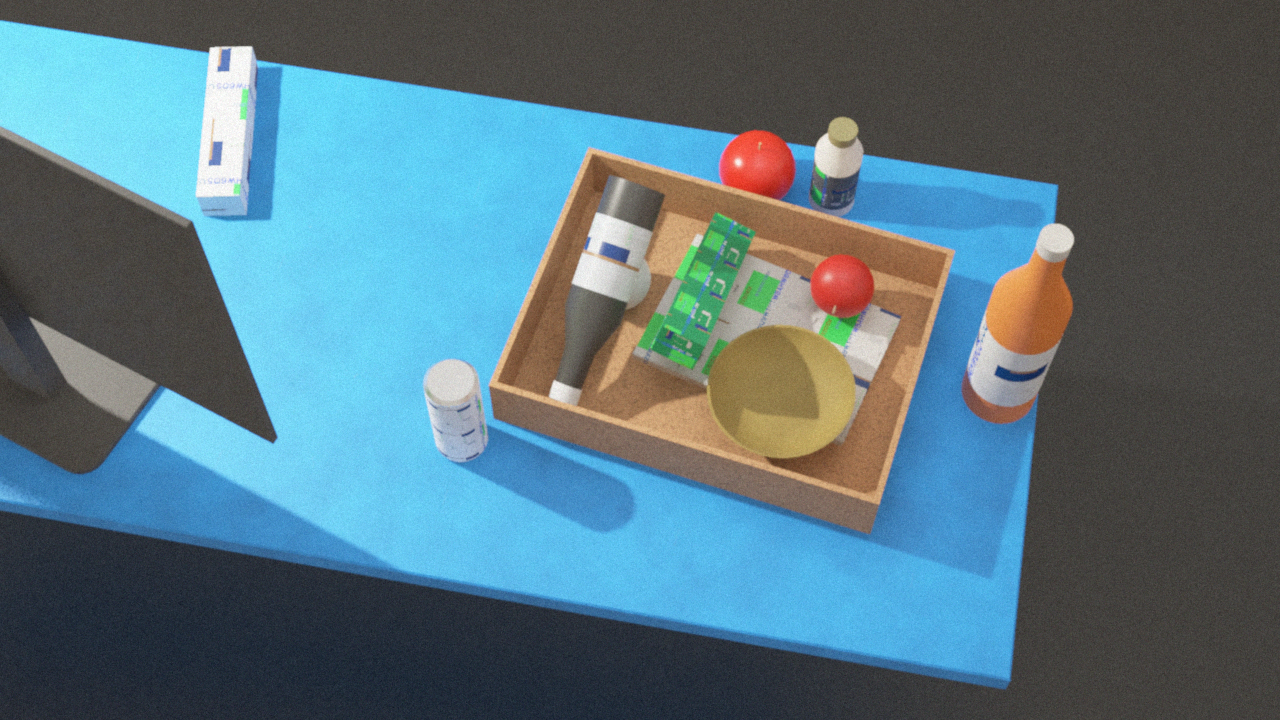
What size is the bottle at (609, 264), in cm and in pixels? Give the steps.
True size ~ 23.0 cm
Opposite edges: (562, 401), (637, 184)
Apparent size = sqrt((637 - 562)**2 + (401 - 184)**2) = 230 px
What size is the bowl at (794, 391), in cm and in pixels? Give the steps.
True size ~ 14.9 cm
Opposite edges: (707, 391), (855, 391)
Apparent size = 855 - 707 = 148 px
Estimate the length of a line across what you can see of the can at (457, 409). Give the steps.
True size ~ 5.1 cm
Opposite edges: (430, 415), (482, 404)
Apparent size = sqrt((482 - 430)**2 + (415 - 404)**2) = 53 px
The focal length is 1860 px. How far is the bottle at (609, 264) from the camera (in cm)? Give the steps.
Depth = focal length * true size / apparent size = 1860 * 23.0 / 230 = 186.0 cm
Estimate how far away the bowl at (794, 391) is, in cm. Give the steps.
Depth = focal length * true size / apparent size = 1860 * 14.9 / 148 = 187.3 cm
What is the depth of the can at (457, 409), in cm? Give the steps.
Depth = focal length * true size / apparent size = 1860 * 5.1 / 53 = 179.0 cm
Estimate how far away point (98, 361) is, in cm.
192.2
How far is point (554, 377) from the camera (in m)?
1.923
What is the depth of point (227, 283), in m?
1.978
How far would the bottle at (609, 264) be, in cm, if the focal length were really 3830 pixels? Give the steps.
Depth = focal length * true size / apparent size = 3830 * 23.0 / 230 = 383.0 cm
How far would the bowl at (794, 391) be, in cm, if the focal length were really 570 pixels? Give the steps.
Depth = focal length * true size / apparent size = 570 * 14.9 / 148 = 57.4 cm
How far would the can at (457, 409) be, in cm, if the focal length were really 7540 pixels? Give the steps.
Depth = focal length * true size / apparent size = 7540 * 5.1 / 53 = 725.5 cm
